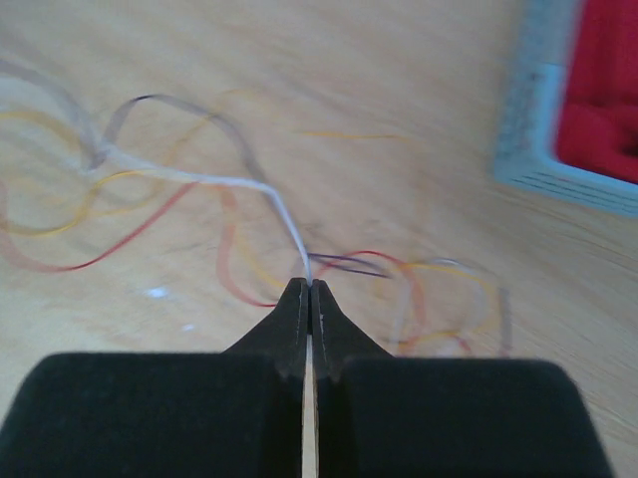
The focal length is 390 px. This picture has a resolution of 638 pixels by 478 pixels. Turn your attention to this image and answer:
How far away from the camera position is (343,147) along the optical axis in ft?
1.02

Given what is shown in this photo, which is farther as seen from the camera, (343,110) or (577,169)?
(343,110)

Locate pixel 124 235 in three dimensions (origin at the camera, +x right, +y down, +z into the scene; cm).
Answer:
(-15.1, -0.4, 29.2)

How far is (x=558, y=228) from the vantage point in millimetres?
324

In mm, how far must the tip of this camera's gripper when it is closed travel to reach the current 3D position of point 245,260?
161

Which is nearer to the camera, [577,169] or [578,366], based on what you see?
[577,169]

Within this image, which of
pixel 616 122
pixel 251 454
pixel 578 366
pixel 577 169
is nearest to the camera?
pixel 251 454

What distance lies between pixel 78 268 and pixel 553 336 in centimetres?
37.9

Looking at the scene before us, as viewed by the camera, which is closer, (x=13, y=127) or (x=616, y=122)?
(x=616, y=122)

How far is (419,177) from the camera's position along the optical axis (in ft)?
1.03

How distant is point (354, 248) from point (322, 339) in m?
0.22

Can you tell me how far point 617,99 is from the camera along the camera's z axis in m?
0.29

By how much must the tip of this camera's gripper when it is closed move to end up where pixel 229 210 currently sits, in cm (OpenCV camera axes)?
(-6.7, -4.1, 15.2)

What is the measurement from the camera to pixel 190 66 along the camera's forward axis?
0.991 feet

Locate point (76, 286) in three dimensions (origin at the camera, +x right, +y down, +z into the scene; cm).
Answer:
(-18.5, 3.4, 28.7)

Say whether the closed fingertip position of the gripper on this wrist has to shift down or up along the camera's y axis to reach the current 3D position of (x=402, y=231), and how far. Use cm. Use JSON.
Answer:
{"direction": "up", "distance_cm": 2.5}

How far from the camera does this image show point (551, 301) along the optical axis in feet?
1.05

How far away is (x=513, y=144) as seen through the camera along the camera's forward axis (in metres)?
0.29

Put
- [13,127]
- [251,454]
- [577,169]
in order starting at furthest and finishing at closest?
[13,127] → [577,169] → [251,454]

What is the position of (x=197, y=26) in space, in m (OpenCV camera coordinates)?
(-0.100, -0.168, 0.304)

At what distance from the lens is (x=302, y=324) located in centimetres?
9.7

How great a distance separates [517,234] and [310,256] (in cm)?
17.2

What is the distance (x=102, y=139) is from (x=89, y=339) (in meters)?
0.15

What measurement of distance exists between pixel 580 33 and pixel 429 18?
0.11 m

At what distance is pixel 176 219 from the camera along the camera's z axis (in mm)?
296

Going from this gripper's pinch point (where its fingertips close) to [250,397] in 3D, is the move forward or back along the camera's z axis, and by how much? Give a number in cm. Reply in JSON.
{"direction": "back", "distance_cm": 11.6}

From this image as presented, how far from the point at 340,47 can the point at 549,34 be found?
0.15m
